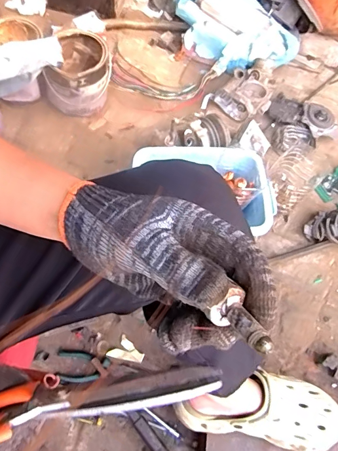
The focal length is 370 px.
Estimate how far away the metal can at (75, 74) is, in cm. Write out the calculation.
Endpoints: (76, 29), (76, 116)
Actual span ≈ 22.2 cm
Apparent span = 116 - 29 = 87 px
Depth = focal length · actual span / apparent span = 370 · 22.2 / 87 = 94.4 cm
